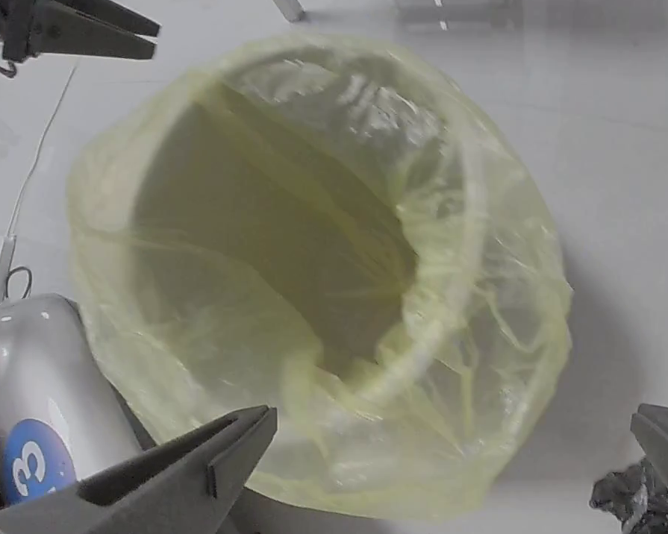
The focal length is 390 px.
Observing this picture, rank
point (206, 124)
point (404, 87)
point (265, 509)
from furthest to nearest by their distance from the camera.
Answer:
point (265, 509) > point (206, 124) > point (404, 87)

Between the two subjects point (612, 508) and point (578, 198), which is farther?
point (578, 198)

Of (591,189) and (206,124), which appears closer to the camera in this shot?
(206,124)

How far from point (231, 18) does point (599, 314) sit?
0.764 metres

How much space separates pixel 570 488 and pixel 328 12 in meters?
0.710

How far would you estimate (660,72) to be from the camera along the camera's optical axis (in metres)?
0.308

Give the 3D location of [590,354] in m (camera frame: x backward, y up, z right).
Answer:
(-0.313, -0.091, 0.238)

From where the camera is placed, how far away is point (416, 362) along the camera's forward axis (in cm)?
15.0

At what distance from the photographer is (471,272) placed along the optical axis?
146 millimetres

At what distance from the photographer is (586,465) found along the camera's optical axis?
0.980 ft

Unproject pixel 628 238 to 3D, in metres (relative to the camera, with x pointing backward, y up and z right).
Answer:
(-0.309, 0.023, 0.288)

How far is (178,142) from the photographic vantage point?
0.246 m

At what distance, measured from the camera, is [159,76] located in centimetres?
70.4

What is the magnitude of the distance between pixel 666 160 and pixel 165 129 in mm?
461

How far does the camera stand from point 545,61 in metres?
0.375

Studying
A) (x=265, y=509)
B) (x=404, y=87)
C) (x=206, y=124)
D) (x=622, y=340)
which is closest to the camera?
(x=404, y=87)

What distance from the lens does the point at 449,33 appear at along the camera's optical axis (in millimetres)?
442

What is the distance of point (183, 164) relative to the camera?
0.252 meters

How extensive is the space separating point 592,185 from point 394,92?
274mm

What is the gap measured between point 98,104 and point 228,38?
0.371 meters

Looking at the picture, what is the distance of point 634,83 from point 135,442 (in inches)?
23.03

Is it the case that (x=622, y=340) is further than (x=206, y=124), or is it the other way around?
(x=622, y=340)

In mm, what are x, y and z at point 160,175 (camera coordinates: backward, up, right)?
(-244, 55, -113)
